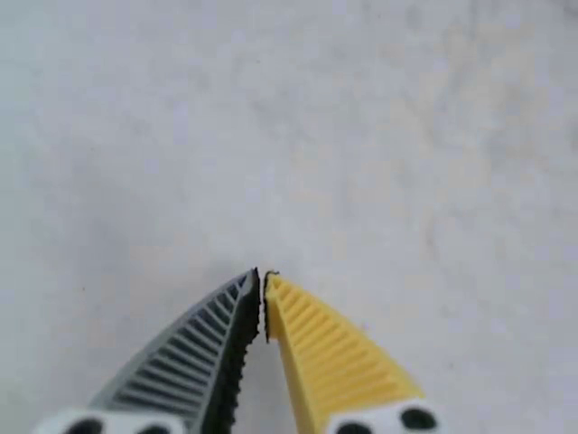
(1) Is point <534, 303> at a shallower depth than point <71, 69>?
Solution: Yep
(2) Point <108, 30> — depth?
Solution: About 0.178 m
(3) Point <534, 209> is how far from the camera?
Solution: About 0.127 m
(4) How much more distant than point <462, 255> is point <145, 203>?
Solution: About 0.032 m
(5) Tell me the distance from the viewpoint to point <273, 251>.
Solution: About 0.146 m
